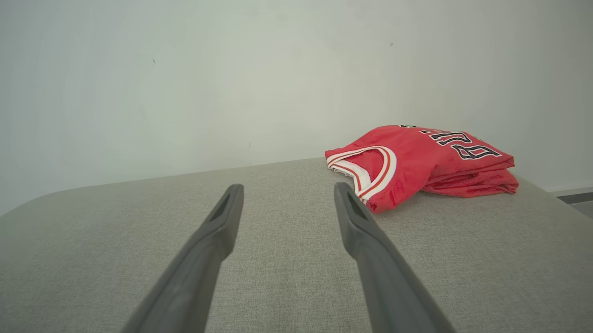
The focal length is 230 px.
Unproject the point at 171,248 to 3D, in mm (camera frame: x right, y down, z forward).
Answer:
(-151, 101, 275)

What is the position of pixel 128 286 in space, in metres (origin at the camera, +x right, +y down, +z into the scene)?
(-0.177, 0.129, 0.234)

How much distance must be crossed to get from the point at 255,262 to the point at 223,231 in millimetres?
181

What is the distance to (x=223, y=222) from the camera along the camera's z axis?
8.3 centimetres

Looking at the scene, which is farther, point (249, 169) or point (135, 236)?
point (249, 169)

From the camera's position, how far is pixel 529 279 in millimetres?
194

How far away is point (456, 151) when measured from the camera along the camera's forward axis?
0.297 meters

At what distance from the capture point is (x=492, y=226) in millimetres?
253

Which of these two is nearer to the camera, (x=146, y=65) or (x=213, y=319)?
(x=213, y=319)

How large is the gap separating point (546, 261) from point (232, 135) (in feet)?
2.039

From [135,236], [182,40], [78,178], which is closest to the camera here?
[135,236]

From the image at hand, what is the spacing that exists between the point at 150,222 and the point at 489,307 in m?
0.399

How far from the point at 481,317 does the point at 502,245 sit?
0.094m

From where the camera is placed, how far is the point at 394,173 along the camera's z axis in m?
0.289

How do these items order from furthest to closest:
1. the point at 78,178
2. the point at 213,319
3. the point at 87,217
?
the point at 78,178 → the point at 87,217 → the point at 213,319

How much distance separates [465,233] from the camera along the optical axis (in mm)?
247

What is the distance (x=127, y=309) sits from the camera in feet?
0.700

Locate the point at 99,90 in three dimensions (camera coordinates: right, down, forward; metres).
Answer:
(-0.517, -0.196, 0.583)

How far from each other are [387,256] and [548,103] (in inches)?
33.58

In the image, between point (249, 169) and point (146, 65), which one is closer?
point (249, 169)

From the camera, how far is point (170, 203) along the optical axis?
371 millimetres

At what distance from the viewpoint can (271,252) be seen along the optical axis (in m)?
0.252

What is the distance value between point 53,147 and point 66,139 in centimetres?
6.2
